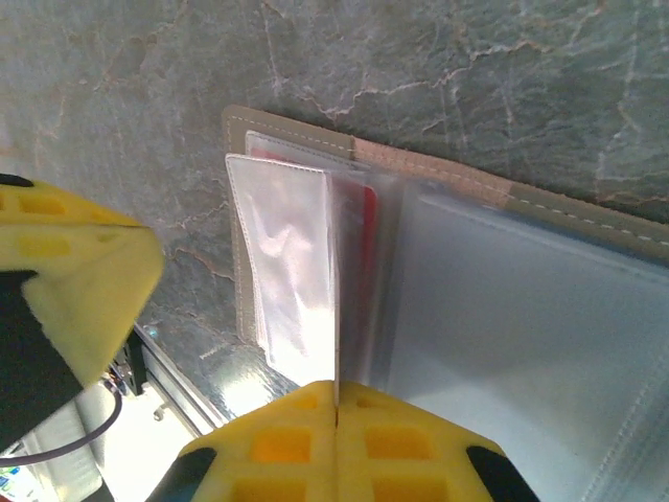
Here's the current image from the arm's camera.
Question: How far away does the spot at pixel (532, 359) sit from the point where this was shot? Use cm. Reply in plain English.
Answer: The camera is separated from the spot at pixel (532, 359) by 9.7 cm.

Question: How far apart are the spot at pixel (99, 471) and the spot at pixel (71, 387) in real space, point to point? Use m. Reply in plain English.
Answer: As the crow flies, the spot at pixel (99, 471) to the spot at pixel (71, 387) is 0.874 m.

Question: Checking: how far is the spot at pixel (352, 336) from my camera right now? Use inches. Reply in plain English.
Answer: The spot at pixel (352, 336) lies at roughly 5.1 in from the camera.

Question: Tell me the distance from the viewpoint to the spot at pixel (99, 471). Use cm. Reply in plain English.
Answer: The distance between the lens and the spot at pixel (99, 471) is 77.1 cm.

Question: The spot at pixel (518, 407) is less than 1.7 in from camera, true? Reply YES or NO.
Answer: NO

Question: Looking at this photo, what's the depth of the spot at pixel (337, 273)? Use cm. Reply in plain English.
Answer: From the viewpoint of this photo, the spot at pixel (337, 273) is 12.1 cm away.

